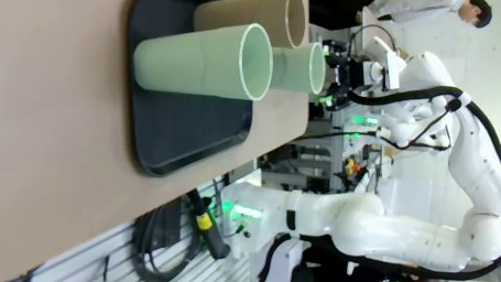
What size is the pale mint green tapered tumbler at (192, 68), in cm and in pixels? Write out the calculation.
Physical size ≈ 17.3 cm
Endpoints: (134, 76), (272, 59)
Apparent size = √((272 − 134)² + (76 − 59)²) = 139 px
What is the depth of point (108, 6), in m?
0.436
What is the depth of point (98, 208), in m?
0.454
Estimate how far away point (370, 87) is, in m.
0.836
